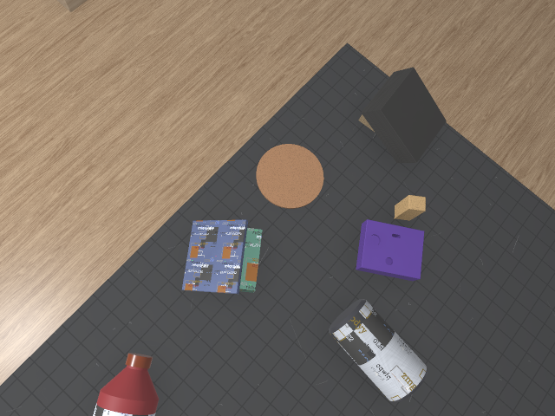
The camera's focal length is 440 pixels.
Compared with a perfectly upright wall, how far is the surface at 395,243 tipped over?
90°
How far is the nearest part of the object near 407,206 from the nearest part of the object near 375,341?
0.14 m
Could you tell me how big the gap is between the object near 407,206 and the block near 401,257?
0.02 m
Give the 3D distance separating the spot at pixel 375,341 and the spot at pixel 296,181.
0.25 m
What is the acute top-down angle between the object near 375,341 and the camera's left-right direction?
48°
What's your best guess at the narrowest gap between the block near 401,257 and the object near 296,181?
0.08 m
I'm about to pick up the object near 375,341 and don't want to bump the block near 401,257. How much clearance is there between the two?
0.04 m
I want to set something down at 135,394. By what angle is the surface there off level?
42°
